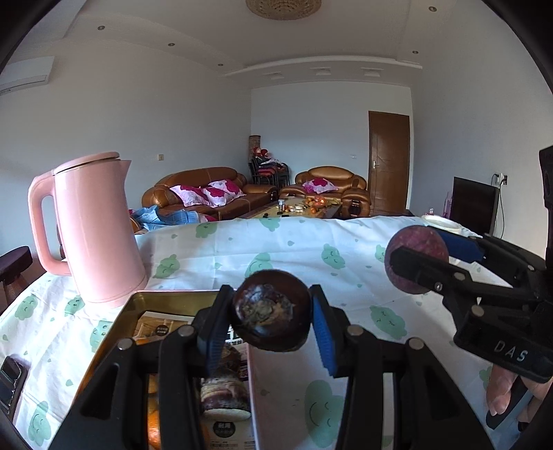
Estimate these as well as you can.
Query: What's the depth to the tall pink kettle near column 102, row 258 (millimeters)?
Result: 236 mm.
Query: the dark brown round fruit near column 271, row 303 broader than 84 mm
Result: No.
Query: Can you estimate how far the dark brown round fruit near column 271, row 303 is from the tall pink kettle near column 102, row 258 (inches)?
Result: 11.1 in.
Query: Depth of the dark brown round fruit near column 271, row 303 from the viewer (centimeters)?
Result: 9.6 cm.
